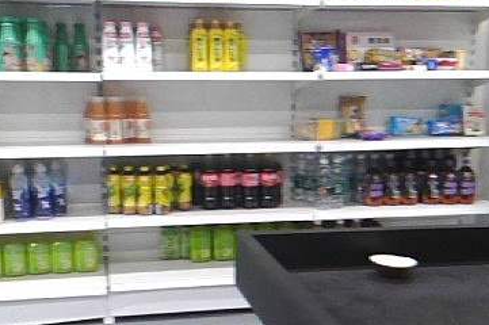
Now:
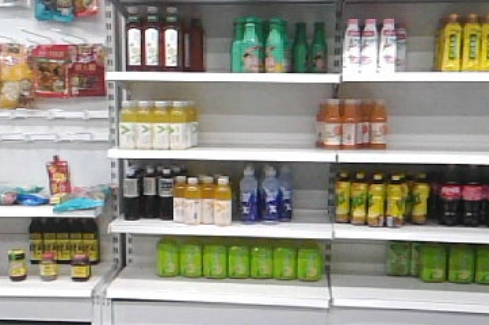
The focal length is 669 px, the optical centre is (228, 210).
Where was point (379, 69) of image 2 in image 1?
[138, 69]
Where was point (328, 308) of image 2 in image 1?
[107, 294]
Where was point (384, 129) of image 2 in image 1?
[147, 124]
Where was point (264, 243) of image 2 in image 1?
[40, 238]
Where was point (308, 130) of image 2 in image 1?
[77, 127]
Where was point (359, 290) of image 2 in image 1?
[136, 275]
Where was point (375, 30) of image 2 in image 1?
[131, 32]
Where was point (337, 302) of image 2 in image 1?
[115, 288]
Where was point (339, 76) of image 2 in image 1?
[100, 75]
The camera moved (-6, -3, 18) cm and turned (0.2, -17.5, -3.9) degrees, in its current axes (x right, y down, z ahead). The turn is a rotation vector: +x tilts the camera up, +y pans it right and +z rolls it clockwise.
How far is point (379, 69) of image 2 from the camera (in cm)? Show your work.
Match in image 1: (138, 69)
Lens distortion: small
With the camera's turn undone = (138, 69) rotated by (-0.2, 17.5, 3.9) degrees = (354, 72)
Parallax in x = 354 - 379 = -25 px
Pixels from centre = 354 - 228 = 126 px
Depth = (focal length · move right - pixels from centre · move ahead) / parallax = (669 · (-6) - 126 · 18) / (-25) = (-4014 - 2268) / (-25) = -6282 / (-25) = 251.3 cm
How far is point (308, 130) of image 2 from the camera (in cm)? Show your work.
Match in image 1: (77, 127)
Lens distortion: small
With the camera's turn undone = (77, 127) rotated by (-0.2, 17.5, 3.9) degrees = (290, 128)
Parallax in x = 290 - 308 = -18 px
Pixels from centre = 290 - 228 = 62 px
Depth = (focal length · move right - pixels from centre · move ahead) / parallax = (669 · (-6) - 62 · 18) / (-18) = (-4014 - 1116) / (-18) = -5130 / (-18) = 285.0 cm
